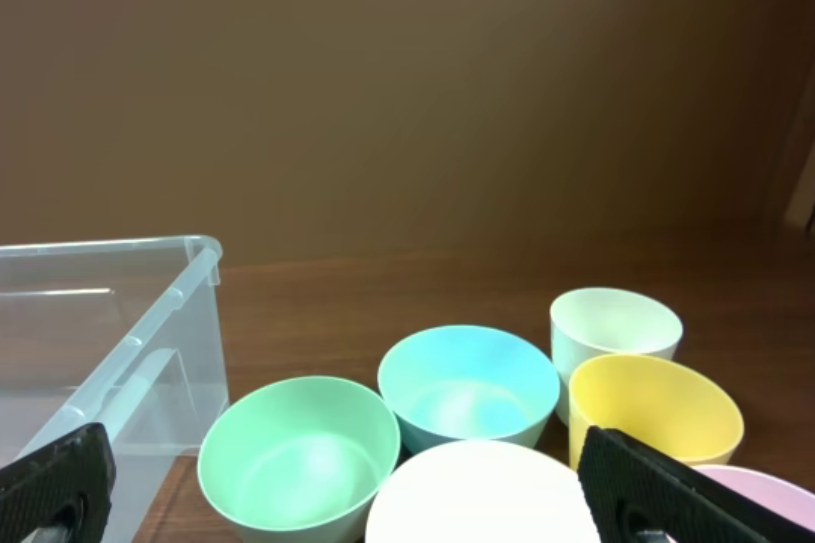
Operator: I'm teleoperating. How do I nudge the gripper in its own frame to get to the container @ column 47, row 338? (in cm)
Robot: left: 26.2 cm, down: 15.0 cm, forward: 27.2 cm
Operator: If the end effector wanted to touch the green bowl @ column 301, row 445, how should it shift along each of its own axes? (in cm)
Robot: left: 4.2 cm, down: 18.2 cm, forward: 18.7 cm
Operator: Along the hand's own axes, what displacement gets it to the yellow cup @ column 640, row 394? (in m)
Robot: right: 0.160 m, down: 0.110 m, forward: 0.153 m
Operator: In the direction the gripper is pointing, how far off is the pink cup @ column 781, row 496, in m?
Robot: 0.069 m
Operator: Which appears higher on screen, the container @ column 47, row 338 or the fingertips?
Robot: the container @ column 47, row 338
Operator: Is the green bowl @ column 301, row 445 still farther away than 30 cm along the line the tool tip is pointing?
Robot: no
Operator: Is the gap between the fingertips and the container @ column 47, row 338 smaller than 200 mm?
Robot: no
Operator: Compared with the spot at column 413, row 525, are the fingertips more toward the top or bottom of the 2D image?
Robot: top
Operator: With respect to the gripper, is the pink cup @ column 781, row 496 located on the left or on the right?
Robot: right
